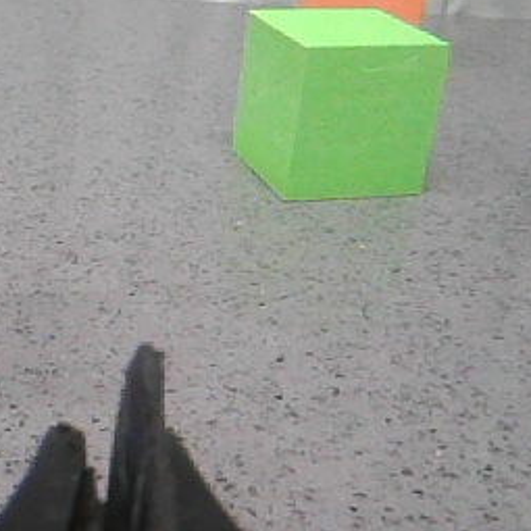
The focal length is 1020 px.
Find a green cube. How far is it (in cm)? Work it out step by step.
Location: (340, 82)
Edges: (238, 104), (438, 104)
Span in the image = 438 − 238 = 200 px
Physical span ≈ 8.2 cm
Depth = focal length × physical span / span in the image = 1020 × 8.2 / 200 = 41.8 cm
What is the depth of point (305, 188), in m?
0.402
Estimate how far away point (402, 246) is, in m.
0.369
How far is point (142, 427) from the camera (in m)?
0.111
